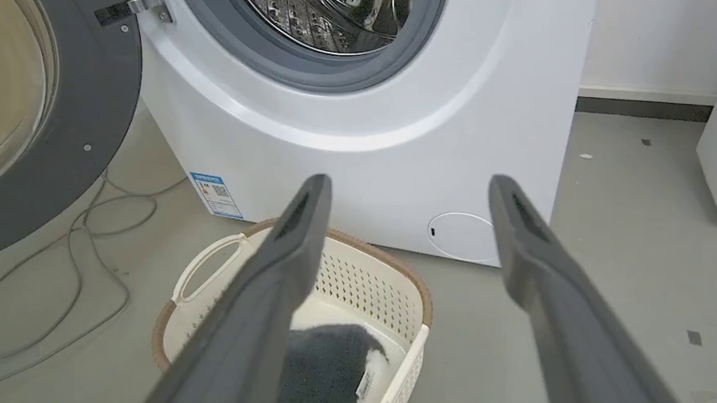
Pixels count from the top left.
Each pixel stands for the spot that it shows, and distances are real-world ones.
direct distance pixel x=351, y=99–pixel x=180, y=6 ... 24.6 centimeters
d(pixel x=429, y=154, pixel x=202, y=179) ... 43.2 centimeters
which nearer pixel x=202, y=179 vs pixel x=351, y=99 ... pixel x=351, y=99
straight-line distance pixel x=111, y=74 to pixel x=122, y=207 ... 52.8 centimeters
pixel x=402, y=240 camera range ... 64.4 centimeters
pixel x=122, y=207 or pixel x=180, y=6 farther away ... pixel x=122, y=207
